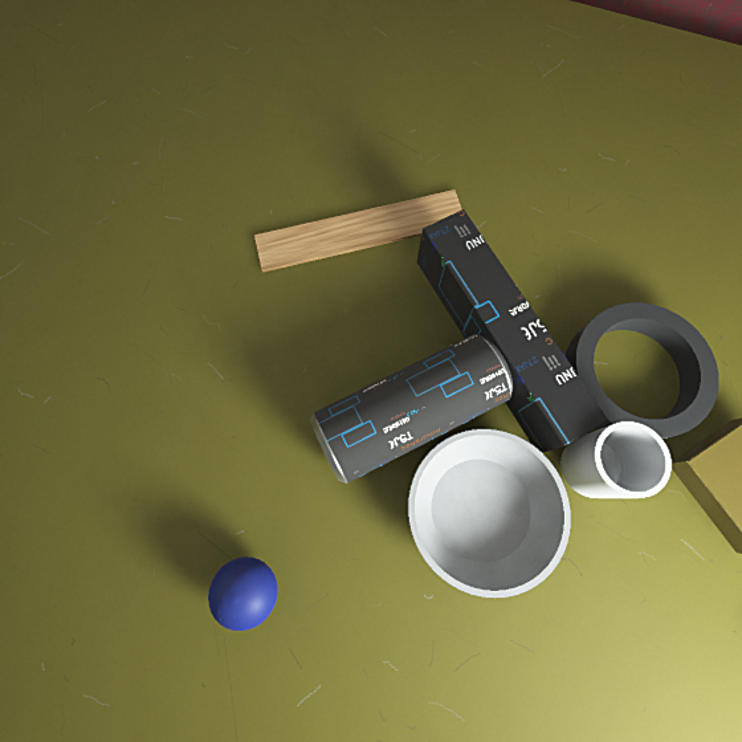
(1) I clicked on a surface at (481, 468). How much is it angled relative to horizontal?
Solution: 0°
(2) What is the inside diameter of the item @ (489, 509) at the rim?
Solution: 10cm
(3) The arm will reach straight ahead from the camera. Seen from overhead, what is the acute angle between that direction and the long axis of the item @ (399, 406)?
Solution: 64°
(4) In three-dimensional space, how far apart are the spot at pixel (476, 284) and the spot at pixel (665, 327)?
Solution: 15cm
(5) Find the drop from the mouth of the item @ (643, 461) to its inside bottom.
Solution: 5cm
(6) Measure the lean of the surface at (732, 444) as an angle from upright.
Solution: 90°
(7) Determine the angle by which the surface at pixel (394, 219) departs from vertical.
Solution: 90°
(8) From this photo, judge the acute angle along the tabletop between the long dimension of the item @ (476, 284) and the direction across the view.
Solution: 62°
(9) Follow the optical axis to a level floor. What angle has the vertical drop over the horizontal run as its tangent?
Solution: 74°
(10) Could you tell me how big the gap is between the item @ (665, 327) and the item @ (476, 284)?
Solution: 1cm
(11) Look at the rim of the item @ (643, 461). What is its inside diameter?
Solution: 4cm
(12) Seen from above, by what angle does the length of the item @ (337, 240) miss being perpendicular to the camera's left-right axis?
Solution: 76°
